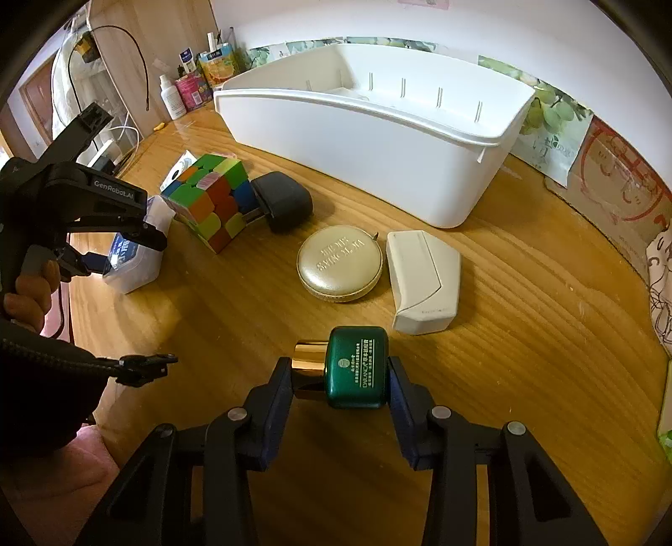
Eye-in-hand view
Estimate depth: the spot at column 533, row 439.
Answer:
about 5.4 centimeters
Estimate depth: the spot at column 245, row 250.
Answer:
about 18.6 centimeters
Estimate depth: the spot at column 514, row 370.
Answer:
about 12.6 centimeters
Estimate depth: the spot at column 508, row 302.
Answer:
about 14.6 centimeters
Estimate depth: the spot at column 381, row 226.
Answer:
about 18.2 centimeters
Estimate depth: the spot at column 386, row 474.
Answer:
about 11.1 centimeters
